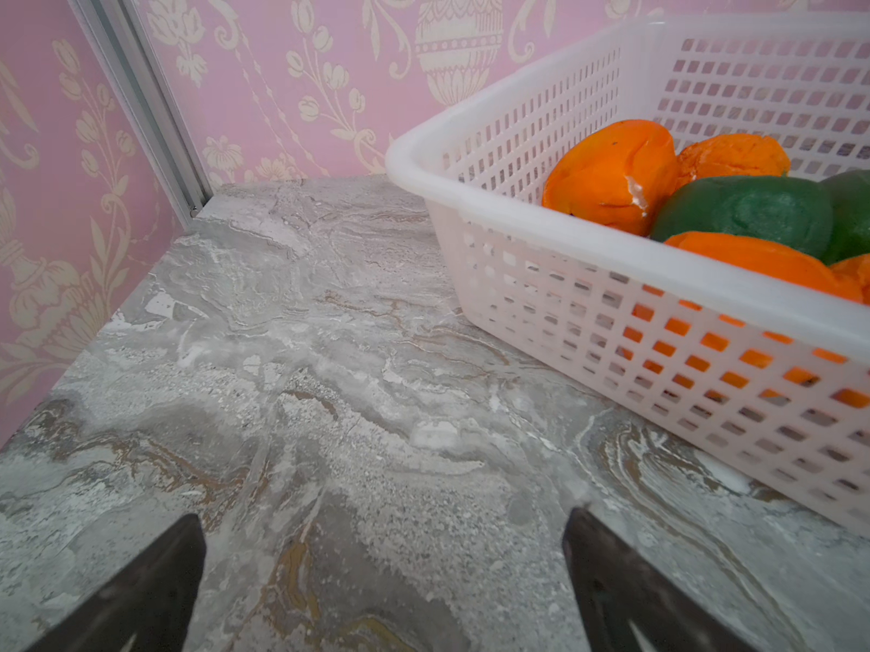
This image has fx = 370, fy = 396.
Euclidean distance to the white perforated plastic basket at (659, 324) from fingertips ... 0.114 metres
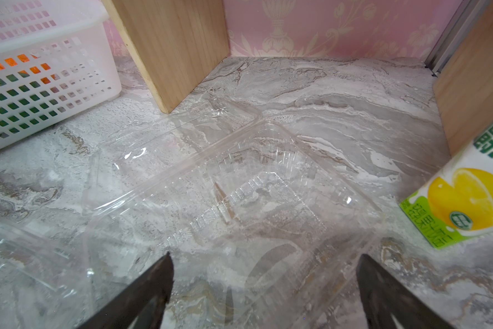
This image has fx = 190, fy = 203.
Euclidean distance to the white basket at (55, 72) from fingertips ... 0.327 metres
